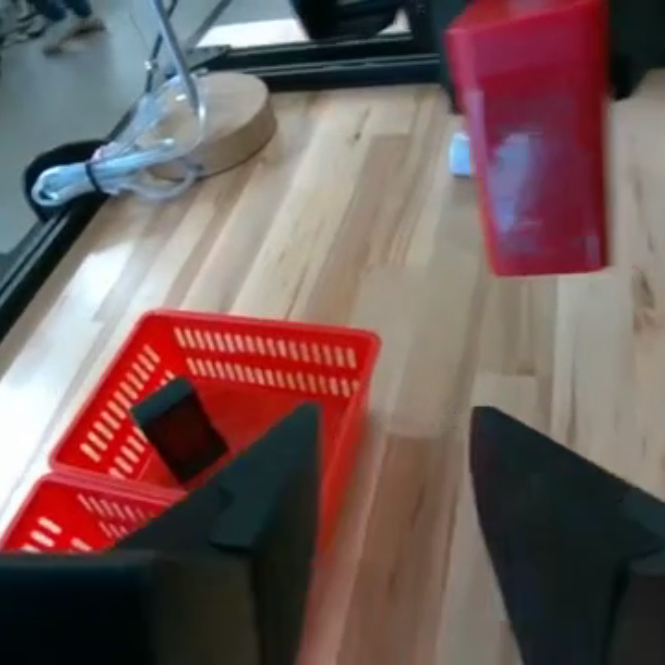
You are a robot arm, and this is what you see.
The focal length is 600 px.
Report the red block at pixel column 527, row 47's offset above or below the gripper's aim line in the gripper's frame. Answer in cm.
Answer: up by 6.8 cm
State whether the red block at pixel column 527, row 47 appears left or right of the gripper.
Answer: right
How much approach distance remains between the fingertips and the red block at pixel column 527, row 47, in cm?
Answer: 2.6 cm
